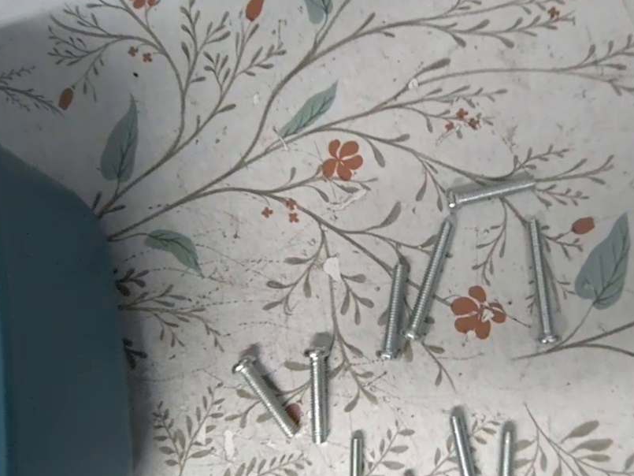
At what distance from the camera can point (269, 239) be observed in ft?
0.728

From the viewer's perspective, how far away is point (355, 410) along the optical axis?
0.659 feet

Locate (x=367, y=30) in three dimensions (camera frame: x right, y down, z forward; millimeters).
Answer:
(22, -76, 221)

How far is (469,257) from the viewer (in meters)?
0.194

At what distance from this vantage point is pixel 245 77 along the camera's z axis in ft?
0.772

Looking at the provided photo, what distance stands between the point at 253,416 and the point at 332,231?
7.4 cm

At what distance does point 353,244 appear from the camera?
21.0cm

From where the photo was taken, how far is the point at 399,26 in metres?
0.217

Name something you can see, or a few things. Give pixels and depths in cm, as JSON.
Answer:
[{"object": "box", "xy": [60, 338], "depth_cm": 18.3}]

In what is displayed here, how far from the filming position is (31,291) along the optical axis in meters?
0.177

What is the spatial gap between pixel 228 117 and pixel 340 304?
0.277ft

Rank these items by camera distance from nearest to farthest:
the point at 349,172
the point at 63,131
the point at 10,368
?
the point at 10,368, the point at 349,172, the point at 63,131

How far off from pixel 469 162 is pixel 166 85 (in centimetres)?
12.8

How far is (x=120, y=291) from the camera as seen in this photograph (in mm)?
240

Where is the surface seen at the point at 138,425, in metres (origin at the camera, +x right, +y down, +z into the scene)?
(-0.067, 0.070, 0.229)

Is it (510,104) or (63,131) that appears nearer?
(510,104)

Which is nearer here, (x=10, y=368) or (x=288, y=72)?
(x=10, y=368)

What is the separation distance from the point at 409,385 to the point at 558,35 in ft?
0.452
